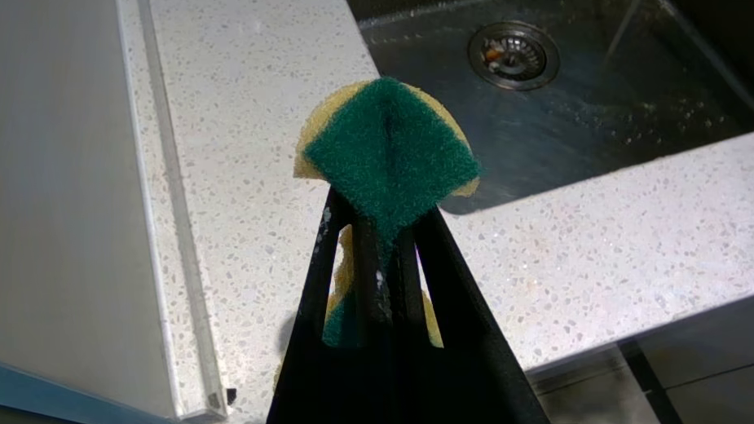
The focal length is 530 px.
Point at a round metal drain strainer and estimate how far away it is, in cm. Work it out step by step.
Position in the image: (513, 54)
Opposite edges: (469, 55), (557, 55)
Size in the image = 557 - 469 = 88 px
True size ≈ 11.9 cm
Depth = focal length × true size / size in the image = 530 × 11.9 / 88 = 71.7 cm
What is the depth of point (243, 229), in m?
0.33
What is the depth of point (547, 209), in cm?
33.7
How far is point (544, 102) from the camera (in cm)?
66.3
